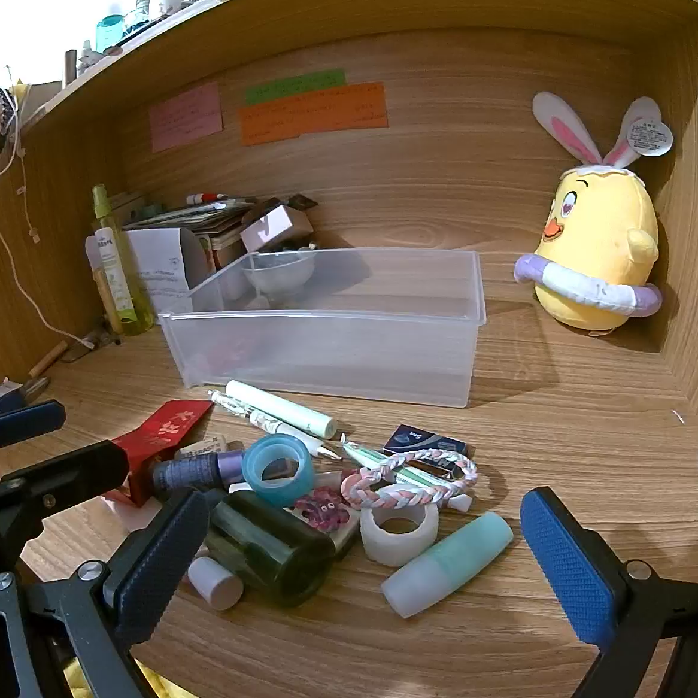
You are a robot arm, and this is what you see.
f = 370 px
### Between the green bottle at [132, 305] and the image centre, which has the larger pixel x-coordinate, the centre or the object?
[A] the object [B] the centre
B

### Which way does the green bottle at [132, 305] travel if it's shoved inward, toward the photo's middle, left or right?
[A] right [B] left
A

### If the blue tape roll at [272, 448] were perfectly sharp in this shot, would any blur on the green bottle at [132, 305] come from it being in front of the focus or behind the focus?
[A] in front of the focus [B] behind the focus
B

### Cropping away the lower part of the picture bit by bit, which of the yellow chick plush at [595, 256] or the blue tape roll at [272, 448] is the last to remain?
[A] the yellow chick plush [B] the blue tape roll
A

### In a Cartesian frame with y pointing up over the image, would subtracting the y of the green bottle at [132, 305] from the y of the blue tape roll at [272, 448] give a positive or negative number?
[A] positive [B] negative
B

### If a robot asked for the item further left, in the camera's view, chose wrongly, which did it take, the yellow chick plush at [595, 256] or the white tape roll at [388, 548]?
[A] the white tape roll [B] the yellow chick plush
B

